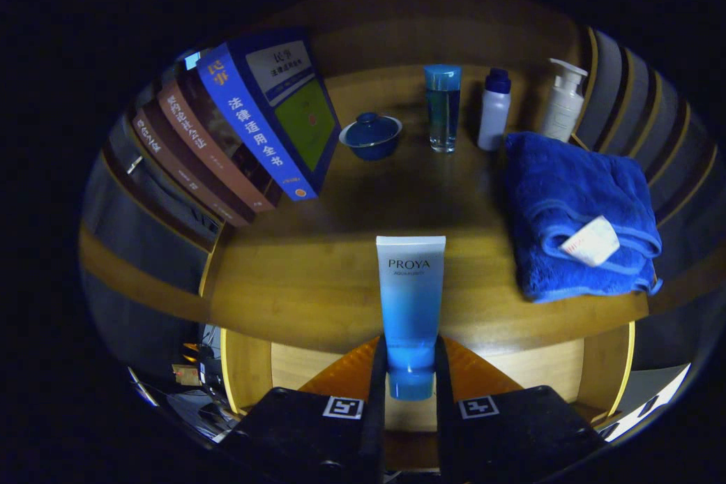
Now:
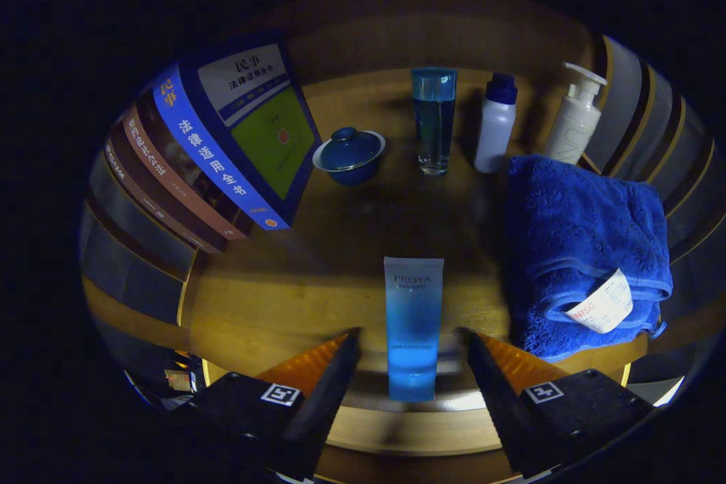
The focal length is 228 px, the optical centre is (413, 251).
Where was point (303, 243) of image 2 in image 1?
[330, 209]
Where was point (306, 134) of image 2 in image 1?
[329, 119]
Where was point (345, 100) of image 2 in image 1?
[363, 91]
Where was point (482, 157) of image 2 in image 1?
[484, 137]
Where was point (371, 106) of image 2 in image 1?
[386, 96]
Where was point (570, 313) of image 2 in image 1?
[564, 247]
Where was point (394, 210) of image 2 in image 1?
[411, 180]
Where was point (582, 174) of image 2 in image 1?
[567, 146]
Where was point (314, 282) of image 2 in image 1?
[343, 239]
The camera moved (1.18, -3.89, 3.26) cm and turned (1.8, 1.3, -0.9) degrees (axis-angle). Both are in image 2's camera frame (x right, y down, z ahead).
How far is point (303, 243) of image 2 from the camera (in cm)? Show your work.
Same point in image 1: (330, 209)
Lens distortion: too large to triangulate
Estimated depth ≈ 20.9 cm
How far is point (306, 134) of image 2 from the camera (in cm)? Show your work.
Same point in image 1: (329, 119)
Lens distortion: too large to triangulate
Estimated depth ≈ 23.1 cm
